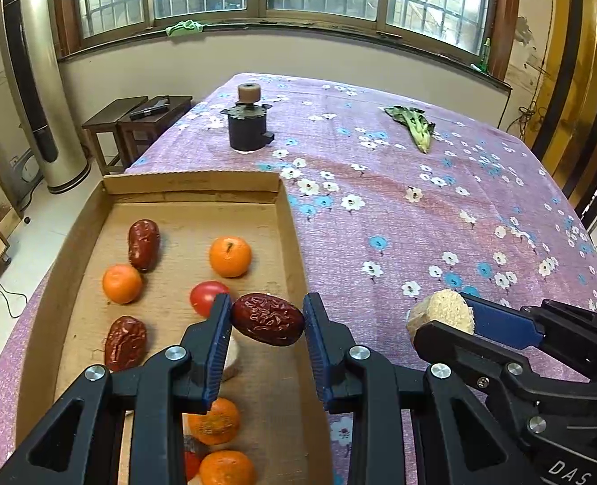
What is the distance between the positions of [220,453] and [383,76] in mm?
1447

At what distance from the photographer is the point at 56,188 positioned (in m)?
1.310

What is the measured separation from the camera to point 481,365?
0.081 meters

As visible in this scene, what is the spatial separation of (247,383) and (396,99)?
0.715 meters

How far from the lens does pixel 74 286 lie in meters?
0.184

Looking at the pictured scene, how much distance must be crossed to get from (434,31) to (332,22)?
0.600 m

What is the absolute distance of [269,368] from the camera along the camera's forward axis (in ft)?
0.612

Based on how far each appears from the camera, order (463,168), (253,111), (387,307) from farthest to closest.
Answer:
(463,168)
(253,111)
(387,307)

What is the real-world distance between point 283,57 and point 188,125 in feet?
3.263

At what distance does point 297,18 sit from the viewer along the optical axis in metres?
1.049

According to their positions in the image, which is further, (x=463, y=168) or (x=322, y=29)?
(x=322, y=29)

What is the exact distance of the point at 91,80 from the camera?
115.4 cm

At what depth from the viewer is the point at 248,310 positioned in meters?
0.112

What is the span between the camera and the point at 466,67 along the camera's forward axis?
986mm

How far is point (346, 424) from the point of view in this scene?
0.166 m

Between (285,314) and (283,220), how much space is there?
16.6 centimetres

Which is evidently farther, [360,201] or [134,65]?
[134,65]

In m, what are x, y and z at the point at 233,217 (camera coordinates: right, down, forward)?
(-0.068, -0.025, 0.280)

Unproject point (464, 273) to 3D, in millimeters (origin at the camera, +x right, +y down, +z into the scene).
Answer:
(188, 36, 268)

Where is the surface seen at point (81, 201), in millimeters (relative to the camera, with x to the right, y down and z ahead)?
(-1338, -248, 1311)

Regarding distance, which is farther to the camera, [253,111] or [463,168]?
[463,168]

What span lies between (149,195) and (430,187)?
37.3cm

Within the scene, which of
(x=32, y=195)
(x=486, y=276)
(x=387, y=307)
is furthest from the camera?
(x=32, y=195)
